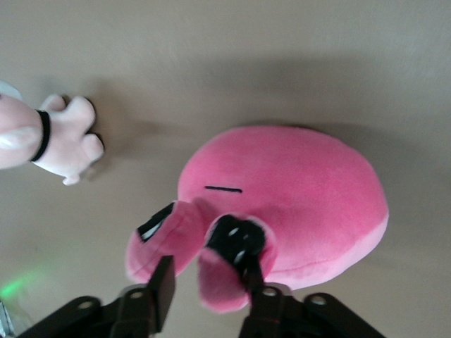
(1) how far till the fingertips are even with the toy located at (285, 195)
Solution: 51 mm.
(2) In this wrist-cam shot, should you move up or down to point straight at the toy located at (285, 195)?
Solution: Up.
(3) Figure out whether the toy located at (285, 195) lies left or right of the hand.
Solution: Right.
